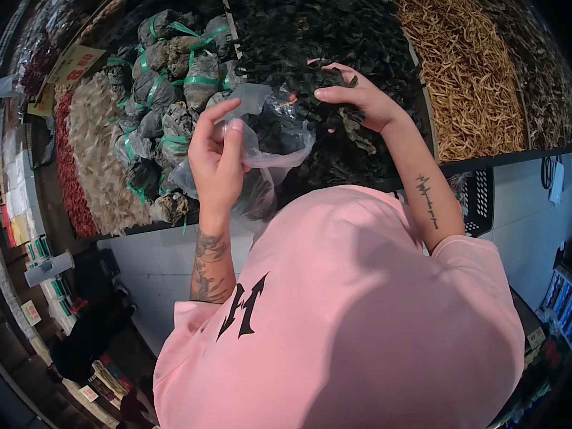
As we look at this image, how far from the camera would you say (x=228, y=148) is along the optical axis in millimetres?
226

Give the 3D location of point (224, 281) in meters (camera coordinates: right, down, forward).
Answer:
(-0.099, 0.109, 0.336)

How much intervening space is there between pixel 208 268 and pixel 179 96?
0.366 meters

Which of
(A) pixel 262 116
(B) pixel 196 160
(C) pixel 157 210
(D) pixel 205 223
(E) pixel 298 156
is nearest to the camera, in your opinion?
(B) pixel 196 160

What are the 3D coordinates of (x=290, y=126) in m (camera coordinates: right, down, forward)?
(0.011, -0.170, 0.400)

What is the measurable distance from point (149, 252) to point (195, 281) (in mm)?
1981

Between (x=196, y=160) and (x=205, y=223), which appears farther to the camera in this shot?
(x=205, y=223)

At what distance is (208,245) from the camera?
28.2 cm

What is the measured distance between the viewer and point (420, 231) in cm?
32.6

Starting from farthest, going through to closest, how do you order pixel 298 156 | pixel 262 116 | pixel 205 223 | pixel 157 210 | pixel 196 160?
pixel 157 210 > pixel 262 116 > pixel 298 156 > pixel 205 223 > pixel 196 160

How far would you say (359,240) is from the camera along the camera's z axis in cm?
26.0

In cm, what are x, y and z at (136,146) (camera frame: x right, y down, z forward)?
(-40.0, -18.4, 46.8)

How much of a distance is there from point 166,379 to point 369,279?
26.5 centimetres

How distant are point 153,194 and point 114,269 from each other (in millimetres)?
2478

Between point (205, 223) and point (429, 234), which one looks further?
point (429, 234)

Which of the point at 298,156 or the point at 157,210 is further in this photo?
the point at 157,210

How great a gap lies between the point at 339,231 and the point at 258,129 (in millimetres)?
258

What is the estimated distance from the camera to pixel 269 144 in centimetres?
40.8

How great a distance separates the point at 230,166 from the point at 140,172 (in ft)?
1.224

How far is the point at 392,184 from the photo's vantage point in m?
0.463

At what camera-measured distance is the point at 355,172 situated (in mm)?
472

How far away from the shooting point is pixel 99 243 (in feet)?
7.072

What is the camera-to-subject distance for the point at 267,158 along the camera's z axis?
267mm
